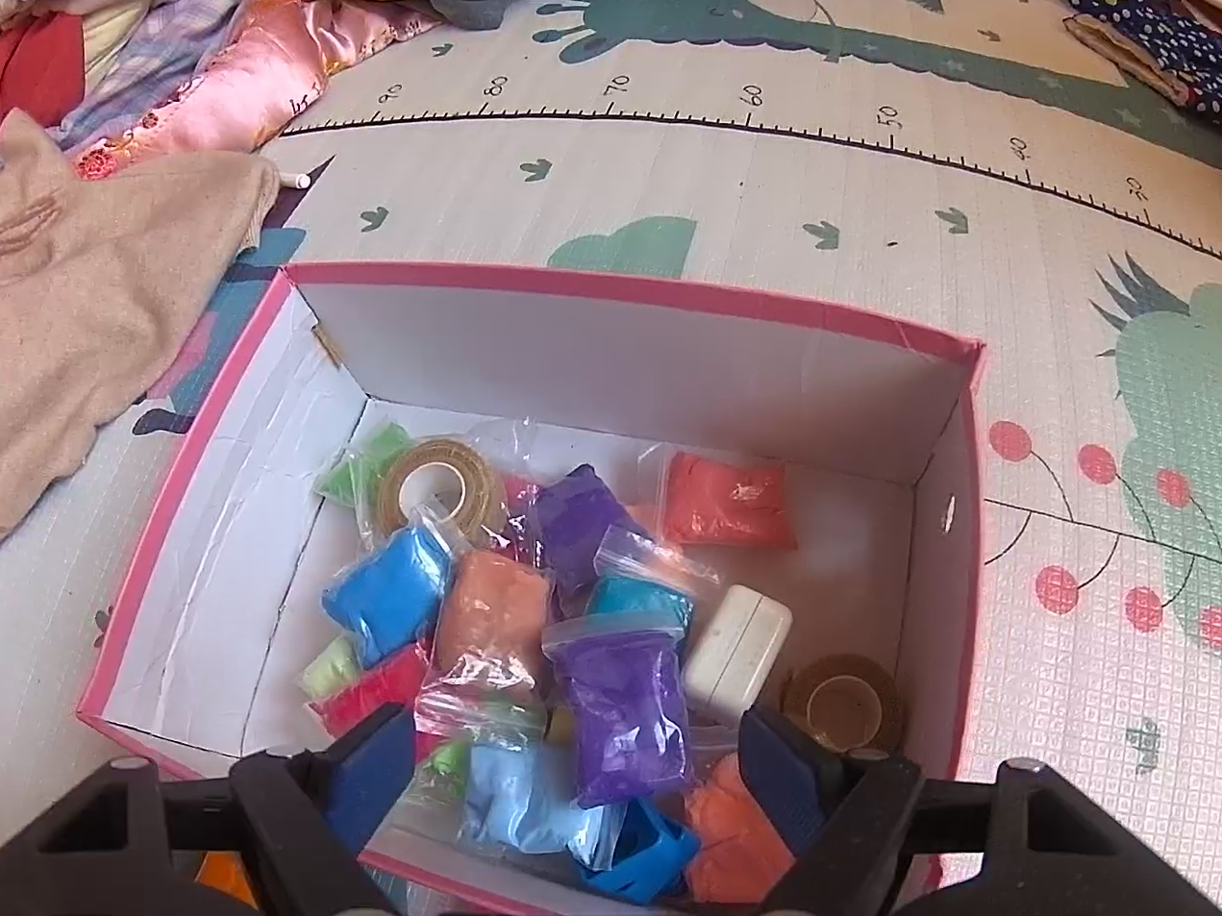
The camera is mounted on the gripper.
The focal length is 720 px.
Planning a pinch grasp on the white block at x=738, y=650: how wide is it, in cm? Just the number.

2.7

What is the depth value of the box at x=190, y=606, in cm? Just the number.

26.5

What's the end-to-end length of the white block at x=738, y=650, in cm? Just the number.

4.7

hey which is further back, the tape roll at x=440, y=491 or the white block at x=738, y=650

tape roll

